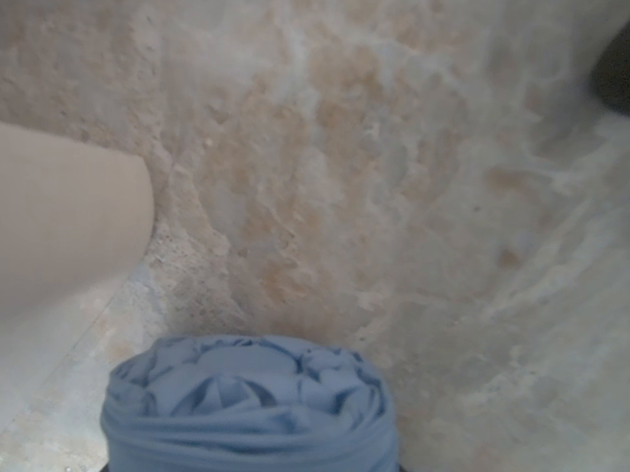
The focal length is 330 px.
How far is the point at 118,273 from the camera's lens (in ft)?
0.271

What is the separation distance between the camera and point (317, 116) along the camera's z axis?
8.5 centimetres

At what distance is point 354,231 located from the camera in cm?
9.0

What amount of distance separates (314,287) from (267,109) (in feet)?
0.144

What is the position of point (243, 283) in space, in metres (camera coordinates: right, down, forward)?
(-0.020, 0.012, 0.089)

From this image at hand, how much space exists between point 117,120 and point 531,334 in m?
0.119

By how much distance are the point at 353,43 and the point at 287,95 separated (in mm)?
18

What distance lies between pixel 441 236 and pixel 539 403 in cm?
5.1

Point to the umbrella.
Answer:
(251,446)

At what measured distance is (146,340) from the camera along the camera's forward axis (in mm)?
88

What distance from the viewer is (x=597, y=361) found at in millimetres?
98

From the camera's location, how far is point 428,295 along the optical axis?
93 millimetres

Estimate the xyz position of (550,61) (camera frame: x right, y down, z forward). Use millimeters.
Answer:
(49, -35, 88)

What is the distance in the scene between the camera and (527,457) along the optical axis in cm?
10.1

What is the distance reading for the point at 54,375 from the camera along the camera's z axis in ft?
0.286
